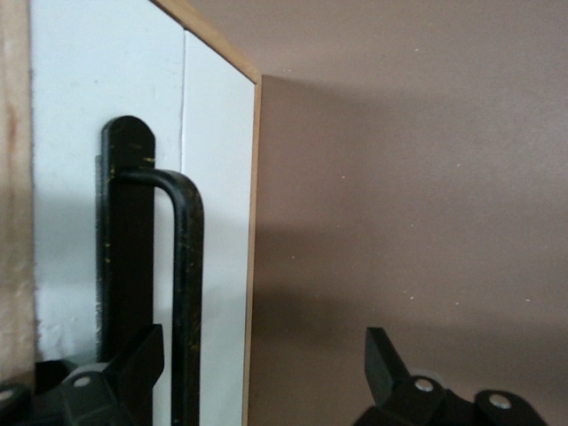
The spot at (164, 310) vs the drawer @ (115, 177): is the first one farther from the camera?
Yes.
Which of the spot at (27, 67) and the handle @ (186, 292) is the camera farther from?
handle @ (186, 292)
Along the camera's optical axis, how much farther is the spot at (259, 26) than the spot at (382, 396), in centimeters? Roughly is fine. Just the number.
16
